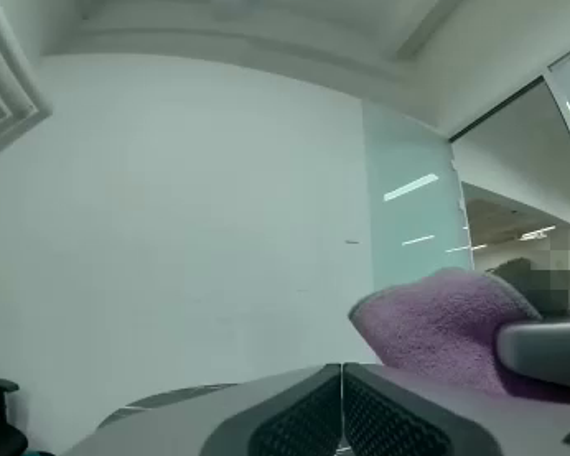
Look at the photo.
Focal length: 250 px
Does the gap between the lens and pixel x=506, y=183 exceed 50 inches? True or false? True
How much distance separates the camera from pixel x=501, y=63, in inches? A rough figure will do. Depth: 51 inches.
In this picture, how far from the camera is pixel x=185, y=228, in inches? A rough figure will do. That's 47 inches.
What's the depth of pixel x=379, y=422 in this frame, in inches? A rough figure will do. Approximately 3 inches.
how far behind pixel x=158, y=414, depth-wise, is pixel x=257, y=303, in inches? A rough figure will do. It's 43 inches farther away.
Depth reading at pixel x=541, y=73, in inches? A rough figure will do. 41 inches.
